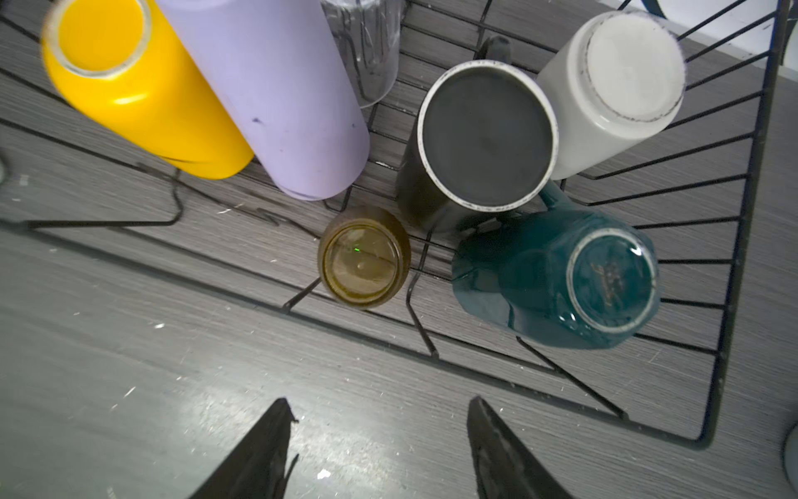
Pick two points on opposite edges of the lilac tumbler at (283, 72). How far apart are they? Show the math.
True size ≈ 6.4 cm
Edges: (227, 110), (333, 40)
Size in the image = √((333 - 227)² + (110 - 40)²) = 127 px
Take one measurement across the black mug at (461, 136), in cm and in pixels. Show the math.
True size ≈ 7.5 cm
Edges: (430, 89), (511, 210)
Size in the image = √((511 - 430)² + (210 - 89)²) = 146 px
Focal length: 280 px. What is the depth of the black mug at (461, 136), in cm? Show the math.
Depth = focal length · true size / size in the image = 280 · 7.5 / 146 = 14.4 cm
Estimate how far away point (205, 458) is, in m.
0.24
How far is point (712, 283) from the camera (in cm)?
28.5
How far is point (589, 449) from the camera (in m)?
0.27
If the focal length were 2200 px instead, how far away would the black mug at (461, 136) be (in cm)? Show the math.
Depth = focal length · true size / size in the image = 2200 · 7.5 / 146 = 113.0 cm
